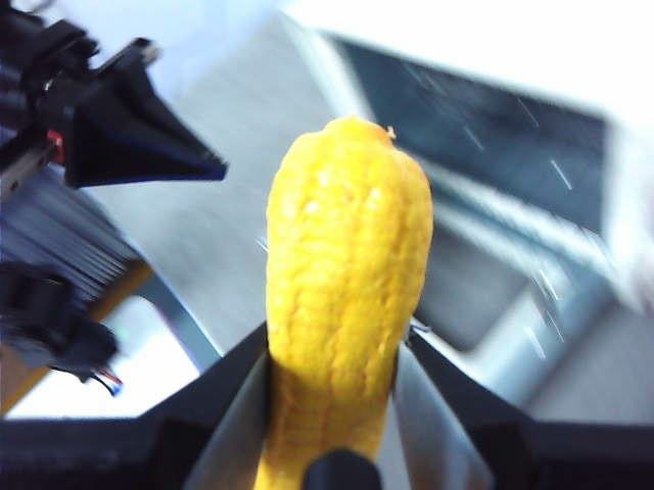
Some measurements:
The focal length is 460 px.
Question: How distant is the surface at (584, 360) from the corn seen at (345, 296)?
A: 1529 millimetres
B: 720 millimetres
C: 3247 millimetres
D: 339 millimetres
Answer: D: 339 millimetres

Question: What's the range from the camera to the surface at (459, 351)?
A: 407 millimetres
B: 252 millimetres
Answer: A: 407 millimetres

Question: Under 51 millimetres from the camera, the surface at (361, 338)?
A: No
B: Yes
Answer: A: No

Question: What's the camera depth reading for the corn seen at (345, 296)?
A: 98 millimetres
B: 45 millimetres
Answer: A: 98 millimetres

Question: What's nearer the camera in this picture, the surface at (442, 193) or the surface at (584, 360)?
A: the surface at (442, 193)
B: the surface at (584, 360)
Answer: B: the surface at (584, 360)

